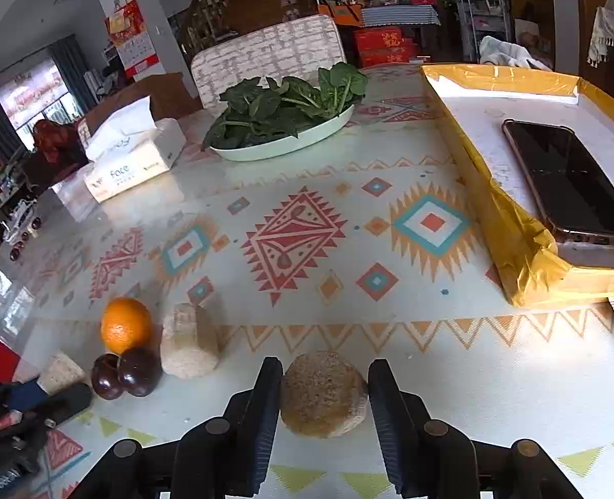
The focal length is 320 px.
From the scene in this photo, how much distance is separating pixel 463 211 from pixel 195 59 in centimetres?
86.3

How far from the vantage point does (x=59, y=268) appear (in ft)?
1.031

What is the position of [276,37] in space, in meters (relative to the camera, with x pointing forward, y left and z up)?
(0.696, 0.086, 0.566)

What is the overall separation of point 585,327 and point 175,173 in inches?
16.61

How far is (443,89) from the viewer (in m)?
0.317

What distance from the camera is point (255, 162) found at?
0.314m

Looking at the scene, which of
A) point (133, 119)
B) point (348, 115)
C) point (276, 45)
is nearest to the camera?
point (348, 115)

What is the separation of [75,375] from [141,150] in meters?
0.296

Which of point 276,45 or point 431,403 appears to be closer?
point 431,403

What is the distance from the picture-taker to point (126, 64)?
79.99 inches

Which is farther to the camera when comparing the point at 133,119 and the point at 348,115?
the point at 133,119

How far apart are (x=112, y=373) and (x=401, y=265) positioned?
17.7 cm

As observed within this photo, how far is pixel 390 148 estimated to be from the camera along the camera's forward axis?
0.265 meters

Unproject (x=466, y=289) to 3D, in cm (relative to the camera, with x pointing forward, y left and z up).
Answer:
(14.6, -8.2, -1.9)

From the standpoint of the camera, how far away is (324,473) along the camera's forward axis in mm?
103

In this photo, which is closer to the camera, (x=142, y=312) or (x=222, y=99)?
(x=142, y=312)

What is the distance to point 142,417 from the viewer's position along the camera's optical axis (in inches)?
5.58

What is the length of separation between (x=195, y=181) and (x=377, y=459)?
314 mm

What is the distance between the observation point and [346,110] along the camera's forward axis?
0.985ft

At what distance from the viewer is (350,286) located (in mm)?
169

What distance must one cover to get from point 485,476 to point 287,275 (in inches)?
5.96

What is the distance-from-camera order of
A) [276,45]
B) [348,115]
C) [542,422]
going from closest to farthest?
[542,422]
[348,115]
[276,45]

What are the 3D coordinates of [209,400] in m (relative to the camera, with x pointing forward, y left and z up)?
(0.141, 0.050, -0.075)
